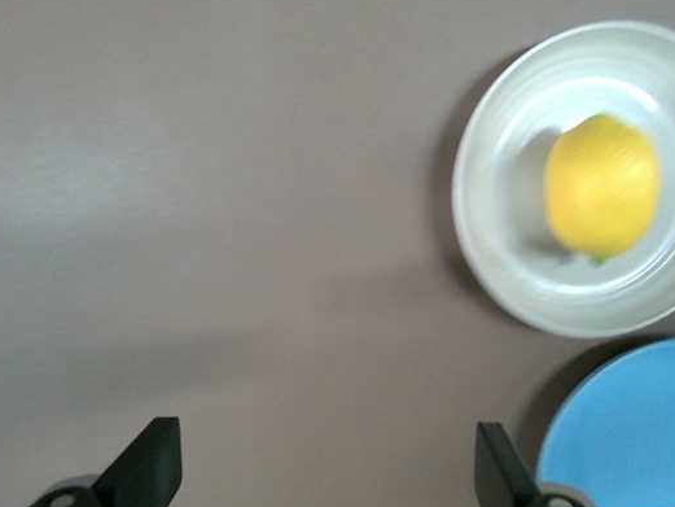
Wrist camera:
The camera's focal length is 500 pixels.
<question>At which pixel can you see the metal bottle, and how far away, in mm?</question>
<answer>Not visible</answer>
